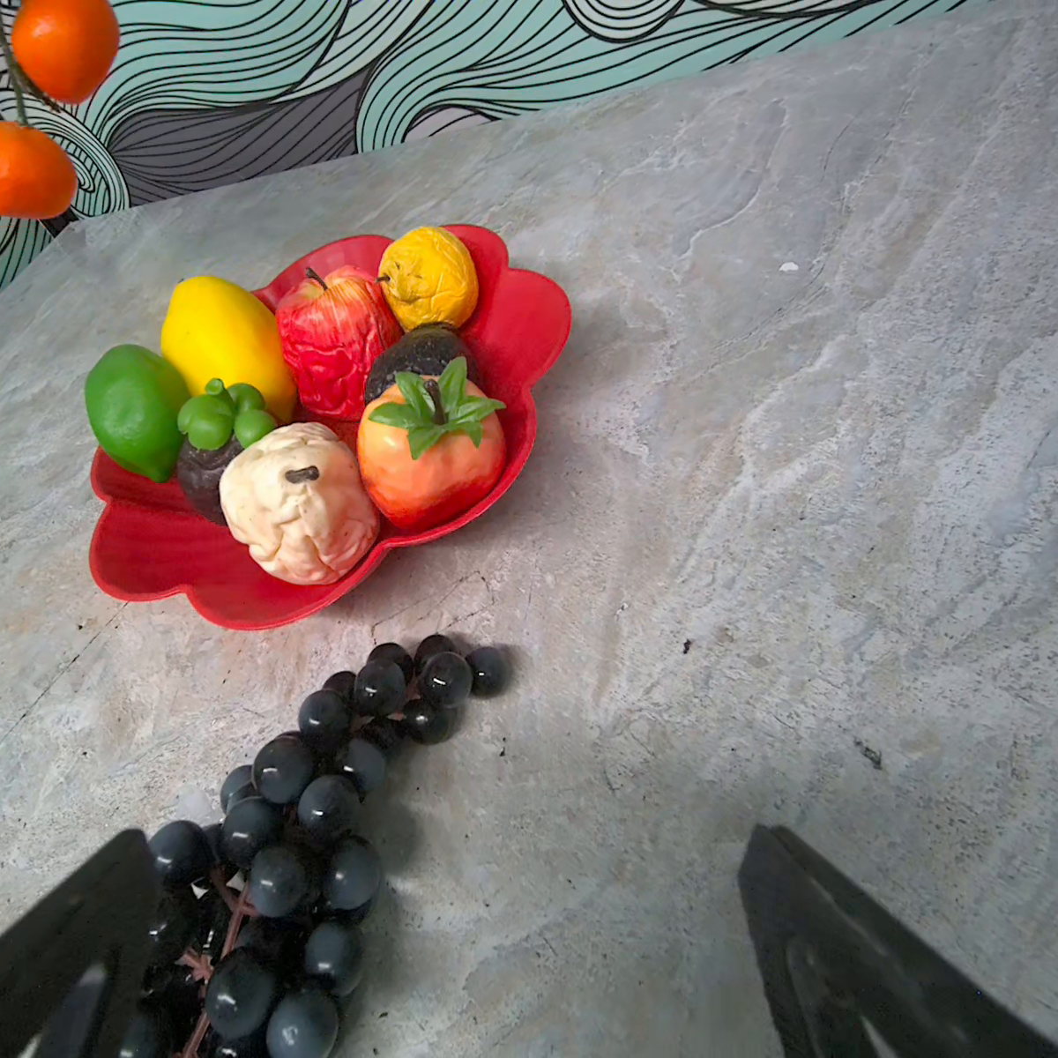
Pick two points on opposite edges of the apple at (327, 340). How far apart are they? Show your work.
Actual size: about 7.1 cm
Opposite edges: (299, 398), (363, 271)
Apparent size = sqrt((363 - 299)^2 + (398 - 271)^2) = 142 px
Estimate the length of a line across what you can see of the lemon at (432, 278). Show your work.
Actual size: about 4.9 cm
Opposite edges: (387, 297), (472, 263)
Apparent size = sqrt((472 - 387)^2 + (297 - 263)^2) = 92 px
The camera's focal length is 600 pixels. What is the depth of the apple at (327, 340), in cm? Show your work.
Distance from the camera = focal length * actual size / apparent size = 600 * 7.1 / 142 = 30.0 cm
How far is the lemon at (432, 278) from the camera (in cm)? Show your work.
Distance from the camera = focal length * actual size / apparent size = 600 * 4.9 / 92 = 32.0 cm
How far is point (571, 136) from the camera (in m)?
0.471
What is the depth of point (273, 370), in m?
0.328
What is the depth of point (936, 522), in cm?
21.5
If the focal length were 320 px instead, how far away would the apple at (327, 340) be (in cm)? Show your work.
Distance from the camera = focal length * actual size / apparent size = 320 * 7.1 / 142 = 16.0 cm
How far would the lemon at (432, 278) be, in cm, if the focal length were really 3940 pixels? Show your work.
Distance from the camera = focal length * actual size / apparent size = 3940 * 4.9 / 92 = 209.8 cm
